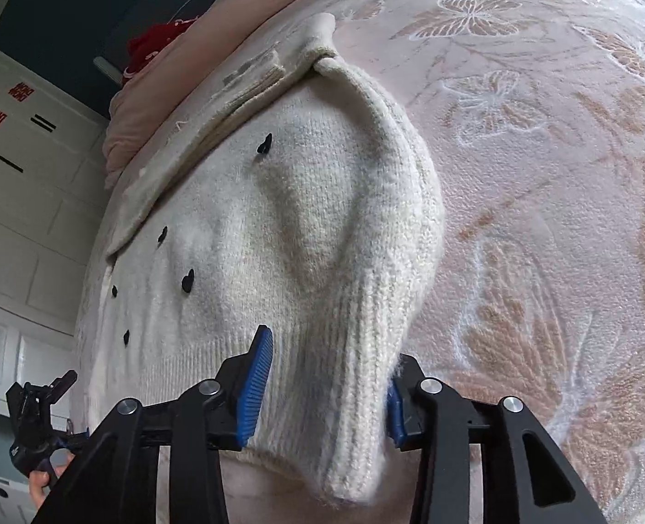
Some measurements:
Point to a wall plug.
Not in view
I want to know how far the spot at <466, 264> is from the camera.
0.108 m
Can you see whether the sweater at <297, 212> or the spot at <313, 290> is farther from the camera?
The sweater at <297, 212>
